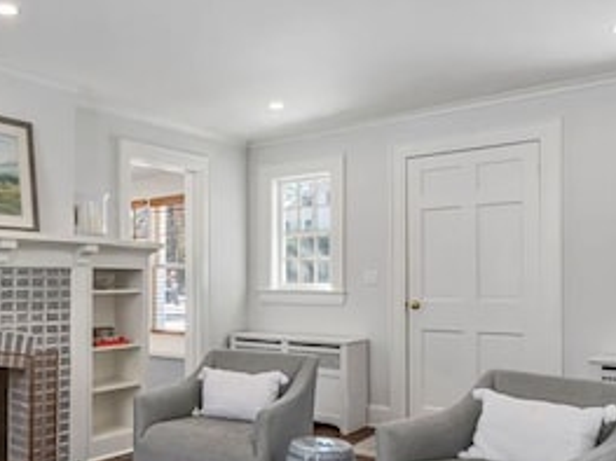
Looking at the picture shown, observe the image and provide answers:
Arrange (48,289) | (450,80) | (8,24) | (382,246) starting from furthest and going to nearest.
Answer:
1. (382,246)
2. (450,80)
3. (48,289)
4. (8,24)

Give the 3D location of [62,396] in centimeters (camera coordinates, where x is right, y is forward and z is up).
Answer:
(-147, 381, -100)

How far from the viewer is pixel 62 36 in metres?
3.28

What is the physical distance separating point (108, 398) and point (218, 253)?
5.17 feet

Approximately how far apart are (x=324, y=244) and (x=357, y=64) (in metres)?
1.93

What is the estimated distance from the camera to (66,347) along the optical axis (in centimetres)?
386

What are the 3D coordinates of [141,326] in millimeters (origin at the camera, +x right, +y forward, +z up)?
(-1150, 4473, -658)

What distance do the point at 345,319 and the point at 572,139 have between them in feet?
6.57

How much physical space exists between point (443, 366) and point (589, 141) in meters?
1.74

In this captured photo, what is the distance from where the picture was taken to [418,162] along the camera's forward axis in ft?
17.0

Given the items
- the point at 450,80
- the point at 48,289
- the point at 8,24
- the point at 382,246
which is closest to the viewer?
the point at 8,24

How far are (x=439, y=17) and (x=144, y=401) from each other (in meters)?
2.38

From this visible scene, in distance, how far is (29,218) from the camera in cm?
367

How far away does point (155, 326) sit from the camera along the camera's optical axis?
627 centimetres

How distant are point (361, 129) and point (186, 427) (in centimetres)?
293

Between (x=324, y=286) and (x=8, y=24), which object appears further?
(x=324, y=286)

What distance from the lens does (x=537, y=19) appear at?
3.54 metres

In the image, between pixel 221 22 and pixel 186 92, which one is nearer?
pixel 221 22

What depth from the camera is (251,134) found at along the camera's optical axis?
225 inches

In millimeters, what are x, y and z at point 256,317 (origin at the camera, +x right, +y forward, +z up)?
(-483, 5883, -755)

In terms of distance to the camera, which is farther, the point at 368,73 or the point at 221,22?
the point at 368,73

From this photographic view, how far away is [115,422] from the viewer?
4.49 m

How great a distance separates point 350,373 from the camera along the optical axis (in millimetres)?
5079
